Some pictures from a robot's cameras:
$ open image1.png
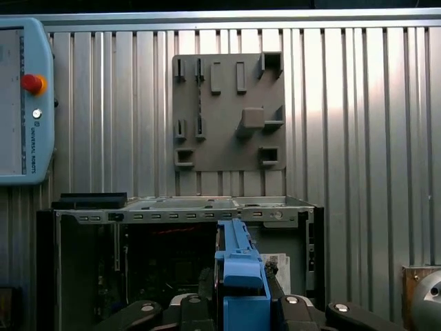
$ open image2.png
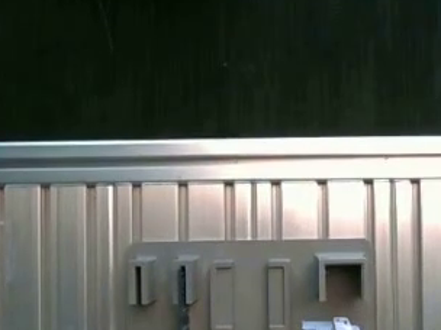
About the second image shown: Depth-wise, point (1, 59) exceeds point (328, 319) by 964 millimetres.
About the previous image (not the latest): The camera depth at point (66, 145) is 511 millimetres.
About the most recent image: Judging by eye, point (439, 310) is 460 millimetres from the camera.
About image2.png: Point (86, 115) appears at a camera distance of 1379 millimetres.
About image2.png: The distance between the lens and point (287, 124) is 1302 millimetres.
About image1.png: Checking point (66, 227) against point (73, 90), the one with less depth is point (66, 227).
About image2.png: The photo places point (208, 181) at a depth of 498 millimetres.
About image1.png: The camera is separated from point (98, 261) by 488 millimetres.
